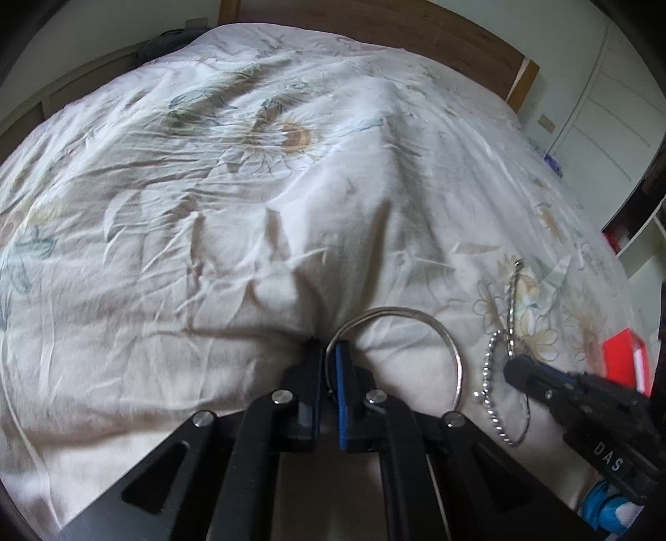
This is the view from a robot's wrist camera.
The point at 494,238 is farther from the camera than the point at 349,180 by 45 millimeters.
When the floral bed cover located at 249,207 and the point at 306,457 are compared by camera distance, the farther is the floral bed cover located at 249,207.
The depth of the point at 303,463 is 77 millimeters.
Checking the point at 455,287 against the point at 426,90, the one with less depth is the point at 455,287.
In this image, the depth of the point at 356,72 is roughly 443 millimeters.
